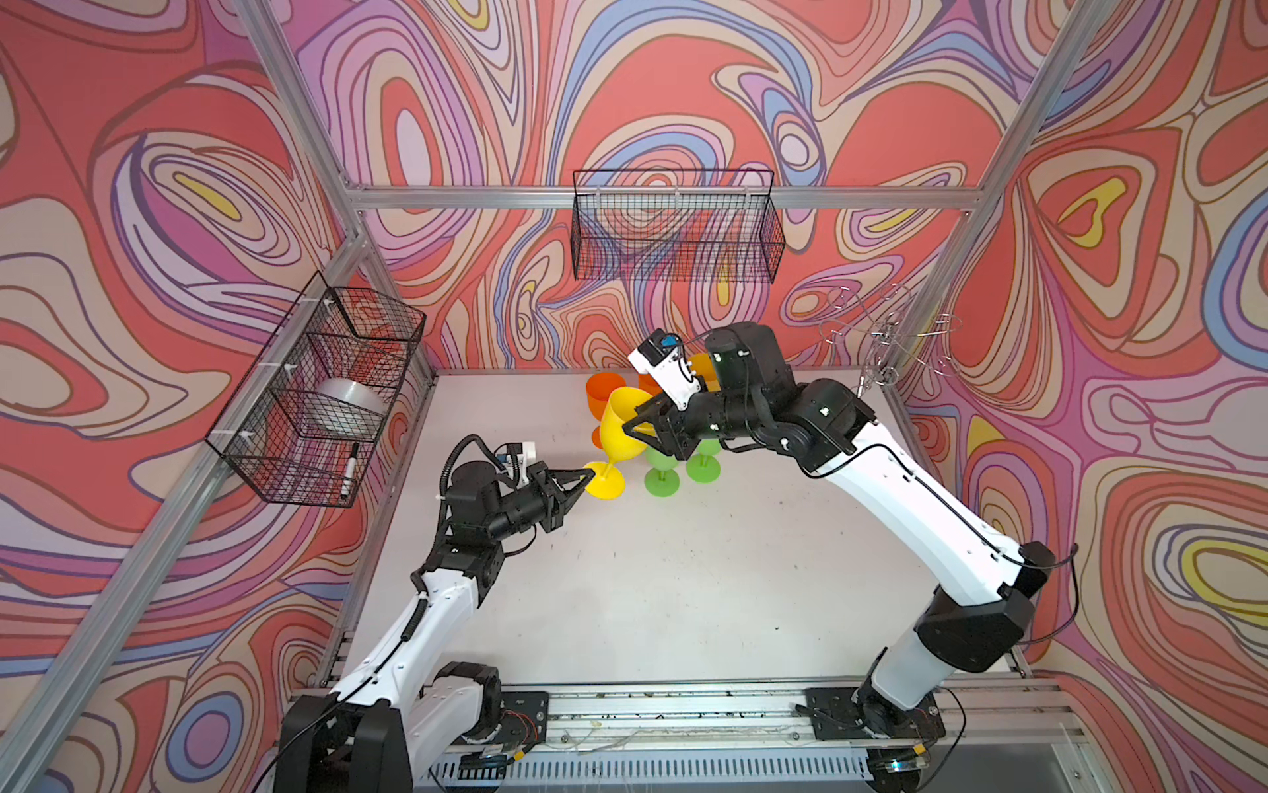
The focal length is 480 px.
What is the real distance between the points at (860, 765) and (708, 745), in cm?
22.3
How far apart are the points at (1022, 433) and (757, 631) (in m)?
0.576
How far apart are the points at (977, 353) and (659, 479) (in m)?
0.672
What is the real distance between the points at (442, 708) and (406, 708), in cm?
13.7
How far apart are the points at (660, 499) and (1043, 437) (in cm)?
66.9
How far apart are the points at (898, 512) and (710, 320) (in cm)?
80.3
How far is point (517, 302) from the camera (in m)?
1.132
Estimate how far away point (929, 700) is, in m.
0.761
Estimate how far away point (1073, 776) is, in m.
0.704
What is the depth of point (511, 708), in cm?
74.6
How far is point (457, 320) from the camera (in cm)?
115.3
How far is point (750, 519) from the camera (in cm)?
97.4
